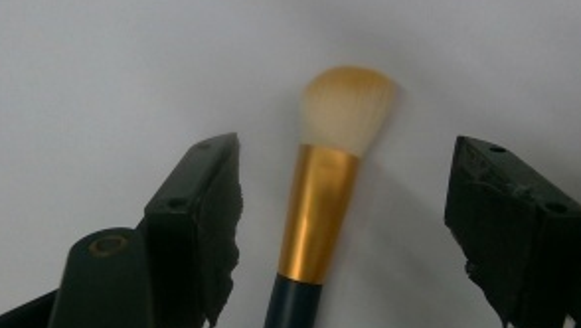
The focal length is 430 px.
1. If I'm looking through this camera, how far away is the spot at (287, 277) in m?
Its depth is about 0.143 meters.
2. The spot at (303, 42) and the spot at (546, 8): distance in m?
They're about 0.097 meters apart.
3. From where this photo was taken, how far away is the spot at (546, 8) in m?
Roughly 0.165 meters.
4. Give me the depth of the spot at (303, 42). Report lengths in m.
Roughly 0.168 meters from the viewpoint.
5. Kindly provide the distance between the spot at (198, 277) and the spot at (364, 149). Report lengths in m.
It's about 0.090 meters.
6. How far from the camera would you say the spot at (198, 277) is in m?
Its depth is about 0.074 meters.
